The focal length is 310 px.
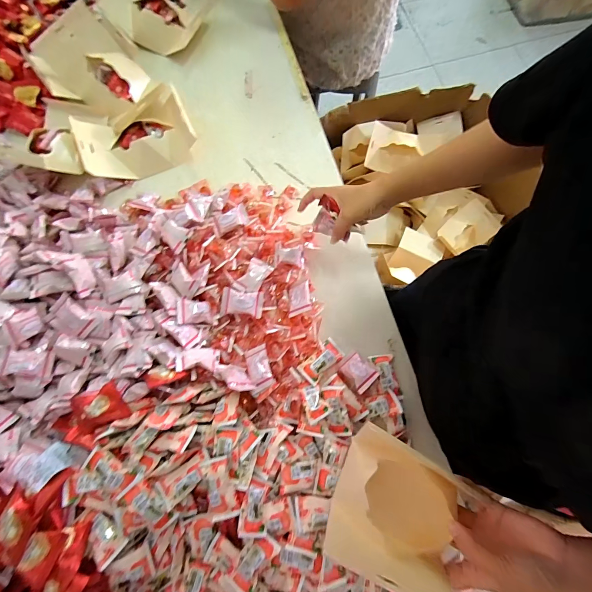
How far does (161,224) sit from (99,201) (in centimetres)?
14.6

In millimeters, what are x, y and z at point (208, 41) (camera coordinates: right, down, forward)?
(-184, -534, 652)

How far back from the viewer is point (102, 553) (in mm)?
399

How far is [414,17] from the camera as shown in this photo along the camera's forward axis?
63.16 inches

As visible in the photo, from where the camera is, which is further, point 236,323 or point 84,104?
point 84,104

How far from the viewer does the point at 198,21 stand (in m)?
0.660

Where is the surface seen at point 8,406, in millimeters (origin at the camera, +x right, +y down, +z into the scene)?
(-416, 159, 449)

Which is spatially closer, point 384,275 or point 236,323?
point 236,323

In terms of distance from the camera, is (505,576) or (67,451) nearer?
(505,576)

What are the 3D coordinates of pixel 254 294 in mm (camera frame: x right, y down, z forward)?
(-65, -2, 494)

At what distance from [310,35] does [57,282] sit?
87.0 centimetres

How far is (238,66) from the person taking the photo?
64.4 cm

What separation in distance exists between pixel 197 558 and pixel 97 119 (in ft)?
2.527

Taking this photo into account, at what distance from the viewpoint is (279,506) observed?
417 mm

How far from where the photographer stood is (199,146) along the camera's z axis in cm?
59.1

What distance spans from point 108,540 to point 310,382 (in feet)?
1.097

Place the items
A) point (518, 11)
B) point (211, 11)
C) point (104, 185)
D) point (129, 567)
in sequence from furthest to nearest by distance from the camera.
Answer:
point (518, 11) → point (211, 11) → point (104, 185) → point (129, 567)

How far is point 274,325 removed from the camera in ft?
1.647

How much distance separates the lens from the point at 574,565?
261mm

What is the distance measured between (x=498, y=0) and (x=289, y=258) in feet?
6.845

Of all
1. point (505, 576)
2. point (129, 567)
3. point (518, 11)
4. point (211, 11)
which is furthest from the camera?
point (518, 11)

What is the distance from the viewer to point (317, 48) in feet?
2.827

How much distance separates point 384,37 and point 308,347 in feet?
2.979
